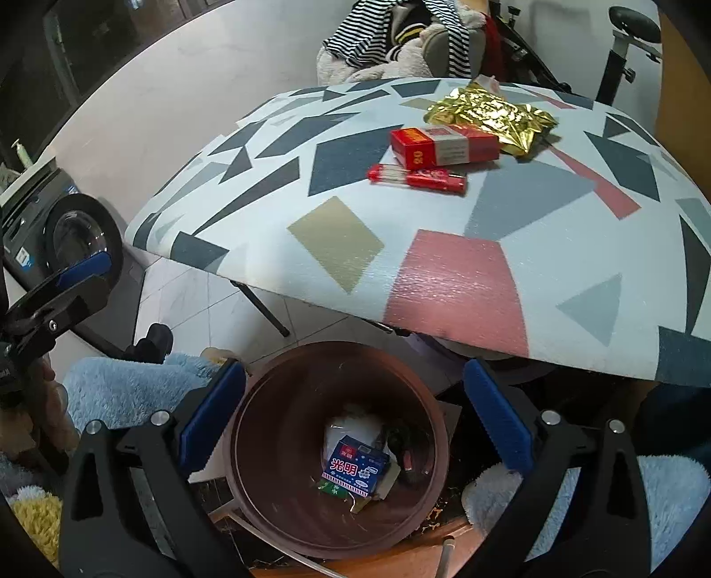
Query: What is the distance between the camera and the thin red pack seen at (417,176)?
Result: about 20.3 centimeters
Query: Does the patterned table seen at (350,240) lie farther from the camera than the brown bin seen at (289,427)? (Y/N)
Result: N
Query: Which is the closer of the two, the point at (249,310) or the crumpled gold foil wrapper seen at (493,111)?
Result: the crumpled gold foil wrapper seen at (493,111)
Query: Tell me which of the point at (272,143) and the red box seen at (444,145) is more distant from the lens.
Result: the point at (272,143)
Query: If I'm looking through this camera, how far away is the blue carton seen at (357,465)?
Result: about 36.1 centimeters
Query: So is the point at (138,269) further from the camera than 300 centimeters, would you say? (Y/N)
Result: N
